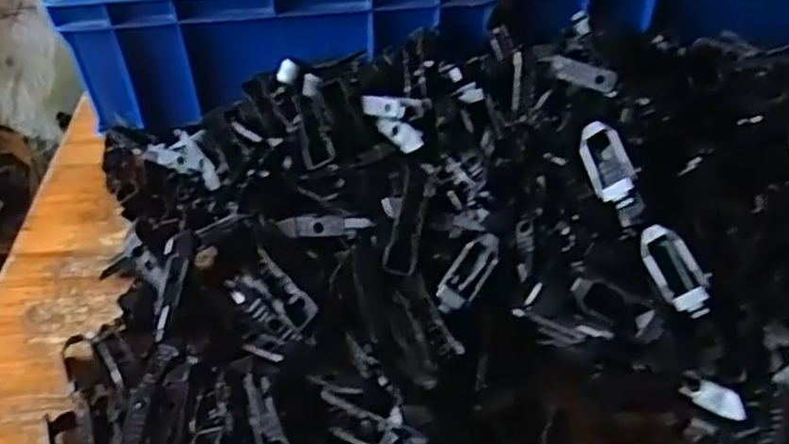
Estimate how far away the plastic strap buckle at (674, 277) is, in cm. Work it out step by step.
Endpoints: (645, 228), (704, 314)
Real size ≈ 5.4 cm
Size in pixels = sqrt((704 - 645)^2 + (314 - 228)^2) = 104 px
Focal length ≈ 730 px
Depth = focal length * real size / size in pixels = 730 * 5.4 / 104 = 37.9 cm
